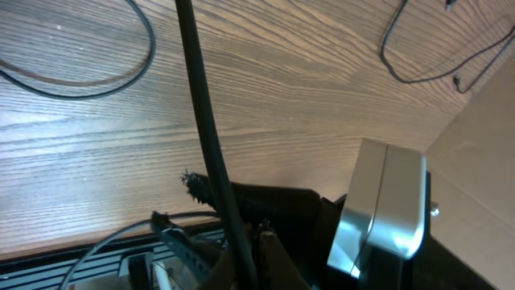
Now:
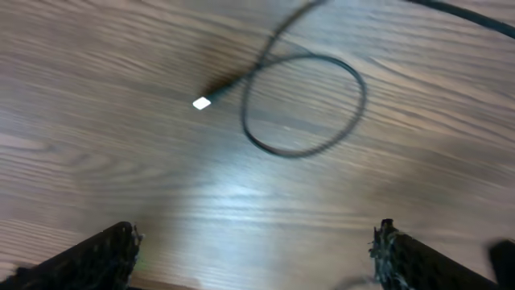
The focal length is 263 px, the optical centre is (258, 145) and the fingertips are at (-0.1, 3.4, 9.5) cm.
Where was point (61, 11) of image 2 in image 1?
out of view
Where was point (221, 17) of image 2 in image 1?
out of view
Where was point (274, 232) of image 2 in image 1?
[86, 160]
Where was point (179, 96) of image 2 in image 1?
out of view
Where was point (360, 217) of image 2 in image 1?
[179, 129]
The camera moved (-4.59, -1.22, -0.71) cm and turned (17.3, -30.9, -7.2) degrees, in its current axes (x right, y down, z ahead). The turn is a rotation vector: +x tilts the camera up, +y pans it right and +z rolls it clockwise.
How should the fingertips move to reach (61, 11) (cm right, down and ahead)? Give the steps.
Same point in image 1: out of view, so can't triangulate
Depth ≈ 22.5 cm
Right of the camera ≈ -17.1 cm
Down from the camera ≈ -11.6 cm
Offset = (right, down, depth) − fingertips = (-17.1, -11.6, 22.5) − (-0.1, 3.4, 9.5) = (-17.0, -15.0, 13.0) cm
Would closing now pinch that exact spot? no
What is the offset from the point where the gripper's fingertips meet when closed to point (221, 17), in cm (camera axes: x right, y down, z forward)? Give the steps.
Same point in image 1: out of view, so can't triangulate
Depth ≈ 22.3 cm
Right of the camera ≈ -3.1 cm
Down from the camera ≈ -11.0 cm
Offset = (right, down, depth) − fingertips = (-3.1, -11.0, 22.3) − (-0.1, 3.4, 9.5) = (-3.0, -14.4, 12.8) cm
Would closing now pinch that exact spot? no
